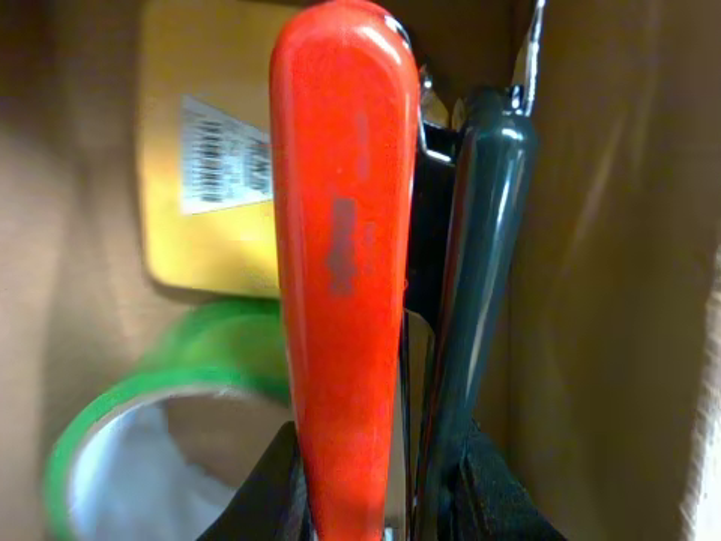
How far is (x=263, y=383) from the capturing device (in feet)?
0.37

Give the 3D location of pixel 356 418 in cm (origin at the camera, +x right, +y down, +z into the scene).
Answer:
(0.0, 2.1, 7.0)

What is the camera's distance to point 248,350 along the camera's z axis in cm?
12.5

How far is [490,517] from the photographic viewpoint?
0.06m

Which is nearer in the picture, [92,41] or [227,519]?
[227,519]

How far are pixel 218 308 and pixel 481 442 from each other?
9.9 centimetres

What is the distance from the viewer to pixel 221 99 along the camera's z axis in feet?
0.42

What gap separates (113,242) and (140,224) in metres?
0.01

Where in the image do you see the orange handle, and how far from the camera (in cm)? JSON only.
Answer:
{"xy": [340, 226], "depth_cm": 5.5}

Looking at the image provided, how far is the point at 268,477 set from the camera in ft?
0.23

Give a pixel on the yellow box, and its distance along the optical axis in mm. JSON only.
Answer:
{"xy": [205, 257], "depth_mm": 142}

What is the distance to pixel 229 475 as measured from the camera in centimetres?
17.9

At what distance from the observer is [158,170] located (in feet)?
0.44

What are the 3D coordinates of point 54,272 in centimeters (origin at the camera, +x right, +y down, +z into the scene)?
(-8.4, 0.1, 13.9)

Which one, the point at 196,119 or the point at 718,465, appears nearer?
the point at 196,119

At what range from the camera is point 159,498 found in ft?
0.52

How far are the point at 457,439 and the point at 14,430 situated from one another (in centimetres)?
10.9

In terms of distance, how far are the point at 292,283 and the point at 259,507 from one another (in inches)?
1.15

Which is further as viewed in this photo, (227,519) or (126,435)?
(126,435)
